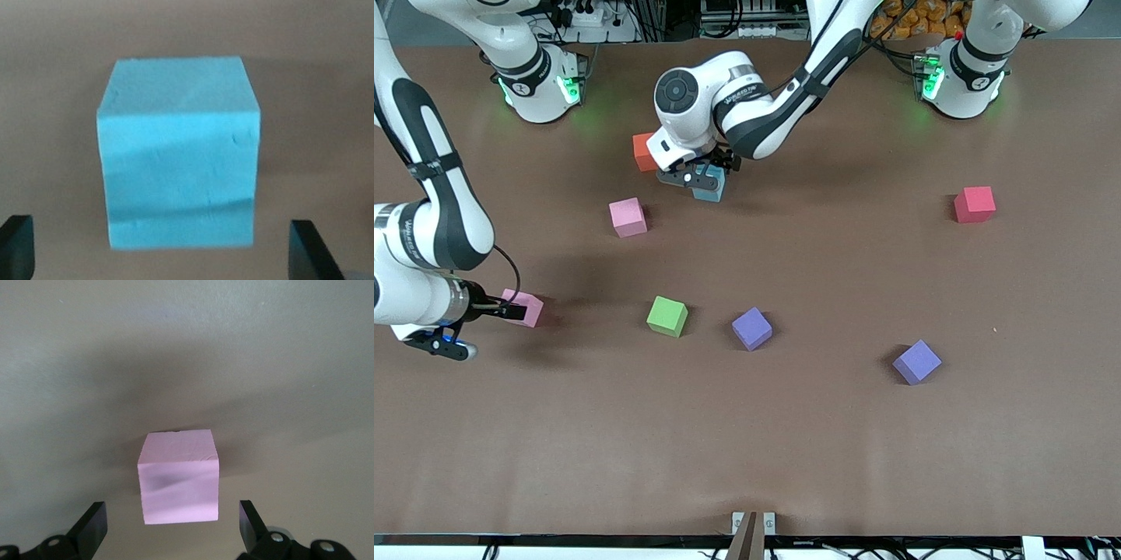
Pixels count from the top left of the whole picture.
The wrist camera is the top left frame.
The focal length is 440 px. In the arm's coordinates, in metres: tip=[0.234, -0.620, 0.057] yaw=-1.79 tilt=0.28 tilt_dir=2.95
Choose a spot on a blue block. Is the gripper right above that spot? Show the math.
Blue block: pixel (178, 153)
Spot straight below the gripper: (162, 240)
Offset right in the picture ≈ 0.007 m
Offset up in the picture ≈ 0.037 m
Picture right, in the arm's axes = (cos(yaw), sin(yaw)) = (cos(-1.79), sin(-1.79)) = (-0.217, -0.976)
Picture up, in the arm's axes = (-sin(yaw), cos(yaw)) = (0.976, -0.217)
Move = offset right · picture right + offset up · picture up = 0.007 · (-0.217, -0.976) + 0.037 · (0.976, -0.217) = (0.035, -0.015) m
Target = tip + move = (0.234, -0.620) + (0.035, -0.015) = (0.269, -0.635) m
Length of the move = √(0.035² + (-0.015)²) = 0.038 m
Lined up (within 0.02 m)? 0.038 ≥ 0.02, so no
